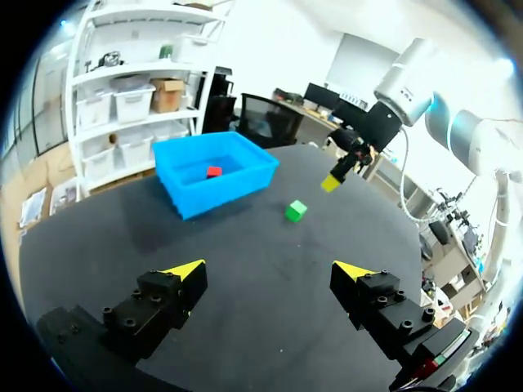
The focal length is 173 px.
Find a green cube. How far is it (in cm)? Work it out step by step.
Position in the image: (296, 211)
Edges: (288, 218), (301, 202)
Size in the image = √((301 − 288)² + (218 − 202)²) = 21 px
Real size ≈ 4.4 cm
Distance from the camera = focal length × real size / size in the image = 173 × 4.4 / 21 = 36.2 cm
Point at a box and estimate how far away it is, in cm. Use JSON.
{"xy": [192, 197], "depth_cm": 24.7}
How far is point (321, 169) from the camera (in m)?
0.621
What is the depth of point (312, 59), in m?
2.095
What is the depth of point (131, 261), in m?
0.172
